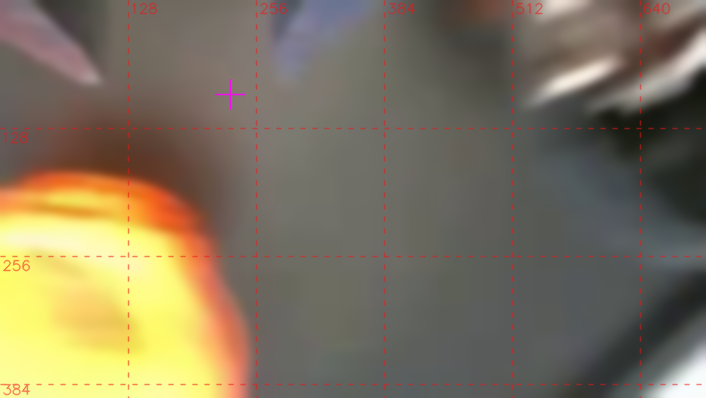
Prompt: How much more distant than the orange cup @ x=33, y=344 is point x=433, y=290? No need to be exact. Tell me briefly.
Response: I'd say 11 cm.

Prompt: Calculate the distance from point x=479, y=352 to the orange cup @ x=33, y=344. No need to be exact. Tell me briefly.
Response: Around 26 cm, point to point.

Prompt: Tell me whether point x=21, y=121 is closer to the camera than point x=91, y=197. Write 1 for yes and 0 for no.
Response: 0

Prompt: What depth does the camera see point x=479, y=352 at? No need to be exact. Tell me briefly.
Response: Estimated at 42 cm.

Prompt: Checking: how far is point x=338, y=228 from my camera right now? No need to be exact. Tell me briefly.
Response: 38 cm, roughly.

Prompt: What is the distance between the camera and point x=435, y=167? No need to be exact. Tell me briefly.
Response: Roughly 37 cm from the viewpoint.

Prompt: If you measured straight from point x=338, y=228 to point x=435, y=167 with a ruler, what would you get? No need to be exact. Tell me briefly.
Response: My estimate is 6 cm.

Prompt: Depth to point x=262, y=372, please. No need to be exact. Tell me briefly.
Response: It's about 41 cm away.

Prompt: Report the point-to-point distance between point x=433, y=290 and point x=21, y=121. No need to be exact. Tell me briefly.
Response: That's roughly 26 cm.

